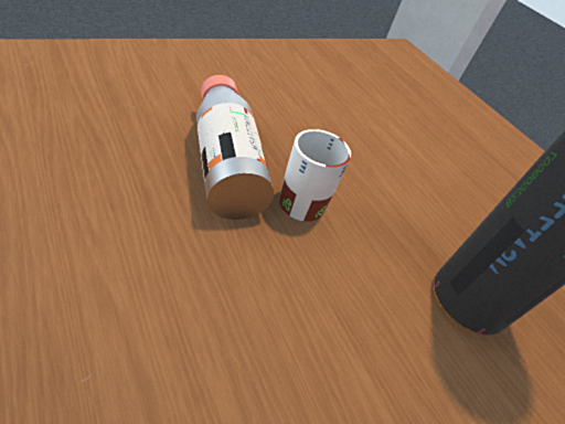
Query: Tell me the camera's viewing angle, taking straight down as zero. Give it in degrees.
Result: Roughly 44°
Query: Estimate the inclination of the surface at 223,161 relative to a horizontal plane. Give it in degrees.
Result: Roughly 33°
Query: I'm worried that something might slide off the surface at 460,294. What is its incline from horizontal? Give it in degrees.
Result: Roughly 90°
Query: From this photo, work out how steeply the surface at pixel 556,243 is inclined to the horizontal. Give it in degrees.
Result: Roughly 90°
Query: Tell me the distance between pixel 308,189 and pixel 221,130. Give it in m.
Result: Roughly 0.071 m
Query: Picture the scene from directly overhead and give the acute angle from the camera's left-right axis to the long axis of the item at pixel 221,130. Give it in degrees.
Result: Roughly 77°
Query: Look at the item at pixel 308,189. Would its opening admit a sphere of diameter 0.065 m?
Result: No
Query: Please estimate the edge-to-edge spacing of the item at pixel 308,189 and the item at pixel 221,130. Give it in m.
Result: Roughly 0.012 m
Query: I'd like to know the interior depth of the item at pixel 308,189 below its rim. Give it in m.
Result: Roughly 0.045 m
